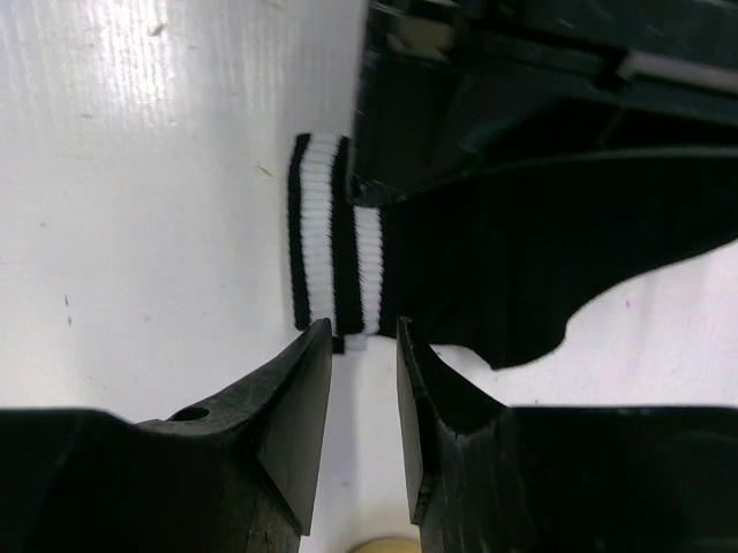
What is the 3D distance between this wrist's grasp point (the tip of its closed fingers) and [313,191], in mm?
53

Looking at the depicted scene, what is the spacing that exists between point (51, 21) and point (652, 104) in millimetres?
183

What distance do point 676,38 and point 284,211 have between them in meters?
0.137

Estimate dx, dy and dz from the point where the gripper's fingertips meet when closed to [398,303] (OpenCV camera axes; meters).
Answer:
(0.014, -0.006, 0.046)

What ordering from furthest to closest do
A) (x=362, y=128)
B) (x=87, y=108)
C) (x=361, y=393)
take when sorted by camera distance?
(x=361, y=393) > (x=87, y=108) > (x=362, y=128)

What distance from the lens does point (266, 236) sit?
0.594 ft

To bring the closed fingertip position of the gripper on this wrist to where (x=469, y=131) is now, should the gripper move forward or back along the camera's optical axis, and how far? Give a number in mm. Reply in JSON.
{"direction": "back", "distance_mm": 20}

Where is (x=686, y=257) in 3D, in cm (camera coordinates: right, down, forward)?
(15.2, -0.8, 22.2)

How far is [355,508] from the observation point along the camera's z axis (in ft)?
0.715

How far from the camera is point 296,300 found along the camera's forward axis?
0.172 metres

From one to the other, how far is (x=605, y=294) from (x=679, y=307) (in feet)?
0.154

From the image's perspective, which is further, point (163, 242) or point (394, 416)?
point (394, 416)

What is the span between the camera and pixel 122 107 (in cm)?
16.0

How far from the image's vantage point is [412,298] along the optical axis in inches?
7.69

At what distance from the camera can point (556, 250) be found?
0.205 metres

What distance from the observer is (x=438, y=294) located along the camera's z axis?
19.5 cm

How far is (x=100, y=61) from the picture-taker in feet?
0.511

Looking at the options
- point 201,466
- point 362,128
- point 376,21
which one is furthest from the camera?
point 362,128

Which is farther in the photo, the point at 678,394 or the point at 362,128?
the point at 678,394

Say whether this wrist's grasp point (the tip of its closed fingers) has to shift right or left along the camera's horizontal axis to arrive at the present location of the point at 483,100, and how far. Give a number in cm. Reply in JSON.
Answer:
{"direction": "right", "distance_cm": 3.3}

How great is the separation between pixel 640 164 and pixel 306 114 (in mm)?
151

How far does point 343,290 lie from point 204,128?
0.262 feet

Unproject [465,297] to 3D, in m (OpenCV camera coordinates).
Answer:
(0.037, 0.010, 0.196)

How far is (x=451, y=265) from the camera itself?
194 millimetres

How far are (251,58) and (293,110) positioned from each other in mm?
23

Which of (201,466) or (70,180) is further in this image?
(70,180)

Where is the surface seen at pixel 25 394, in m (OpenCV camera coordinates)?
(-0.137, 0.047, 0.174)
